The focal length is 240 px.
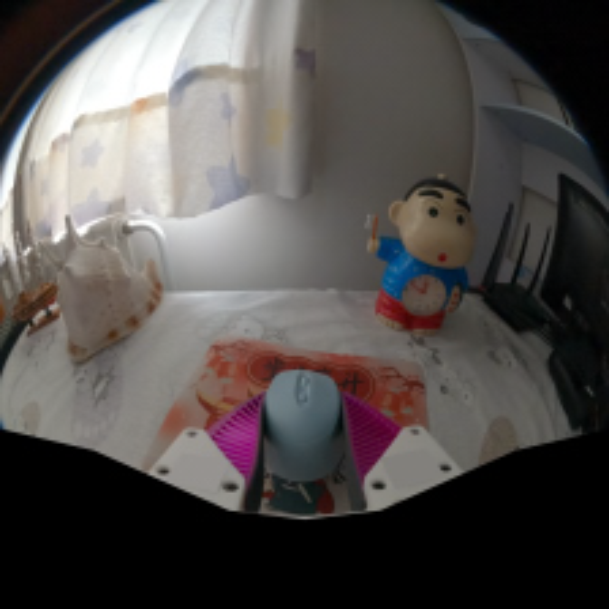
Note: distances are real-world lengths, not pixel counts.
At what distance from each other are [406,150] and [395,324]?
16.59 inches

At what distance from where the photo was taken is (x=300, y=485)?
0.153 meters

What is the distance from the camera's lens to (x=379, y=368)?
26.5 cm

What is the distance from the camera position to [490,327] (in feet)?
1.116

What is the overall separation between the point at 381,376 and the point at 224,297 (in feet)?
0.851

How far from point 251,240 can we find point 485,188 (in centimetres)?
67.5

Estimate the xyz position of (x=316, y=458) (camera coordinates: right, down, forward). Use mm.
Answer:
(7, 93, 121)

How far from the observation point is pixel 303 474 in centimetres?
13.0

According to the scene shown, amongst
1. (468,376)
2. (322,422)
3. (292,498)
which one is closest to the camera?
(322,422)

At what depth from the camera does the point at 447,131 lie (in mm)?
394

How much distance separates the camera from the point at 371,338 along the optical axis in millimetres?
307

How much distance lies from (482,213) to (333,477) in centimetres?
73.2

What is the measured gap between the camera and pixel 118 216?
0.437 meters

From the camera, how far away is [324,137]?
419 mm

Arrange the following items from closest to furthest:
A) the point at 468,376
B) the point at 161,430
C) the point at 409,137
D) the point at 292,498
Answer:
the point at 292,498 → the point at 161,430 → the point at 468,376 → the point at 409,137

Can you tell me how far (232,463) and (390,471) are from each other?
2.41 inches

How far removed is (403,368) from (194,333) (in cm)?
27.2

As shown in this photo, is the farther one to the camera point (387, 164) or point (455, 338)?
point (387, 164)

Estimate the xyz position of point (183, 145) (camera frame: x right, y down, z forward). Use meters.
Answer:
(-0.215, -0.280, 0.308)

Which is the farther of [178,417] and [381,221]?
[381,221]

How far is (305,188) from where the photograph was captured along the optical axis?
1.435 ft

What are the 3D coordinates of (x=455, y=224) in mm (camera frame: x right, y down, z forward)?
(171, -90, 220)

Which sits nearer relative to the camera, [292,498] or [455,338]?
[292,498]
